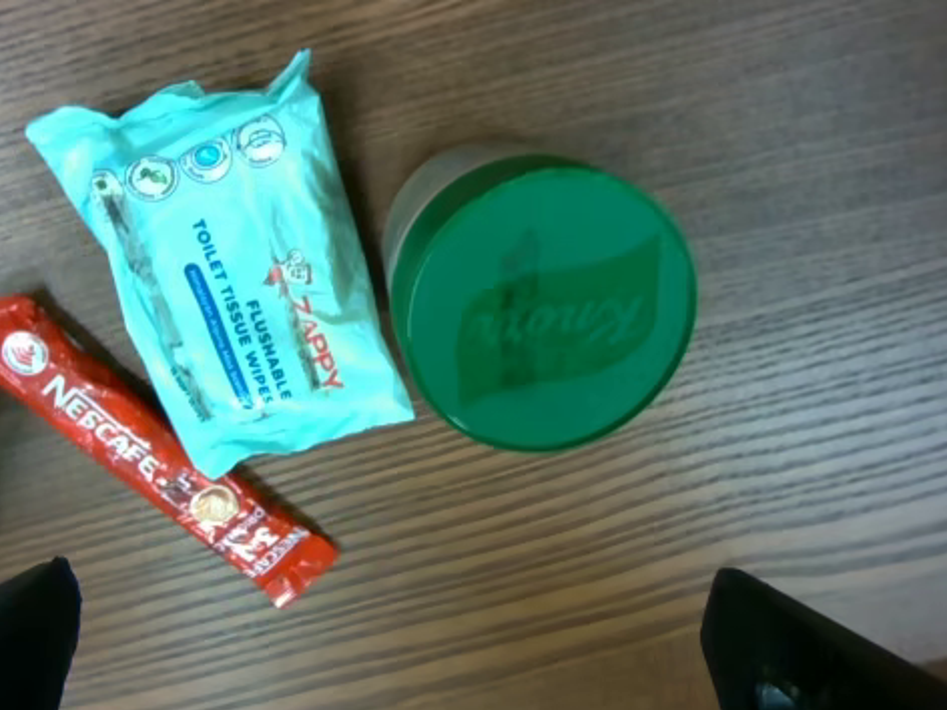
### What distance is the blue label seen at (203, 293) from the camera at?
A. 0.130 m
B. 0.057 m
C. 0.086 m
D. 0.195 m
D

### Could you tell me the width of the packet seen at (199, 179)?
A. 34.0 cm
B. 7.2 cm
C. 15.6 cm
B

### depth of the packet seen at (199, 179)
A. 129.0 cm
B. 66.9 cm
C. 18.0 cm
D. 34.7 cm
C

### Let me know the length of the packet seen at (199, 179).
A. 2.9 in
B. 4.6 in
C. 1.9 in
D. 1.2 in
B

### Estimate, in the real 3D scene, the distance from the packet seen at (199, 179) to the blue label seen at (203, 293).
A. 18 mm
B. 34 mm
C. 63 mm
B

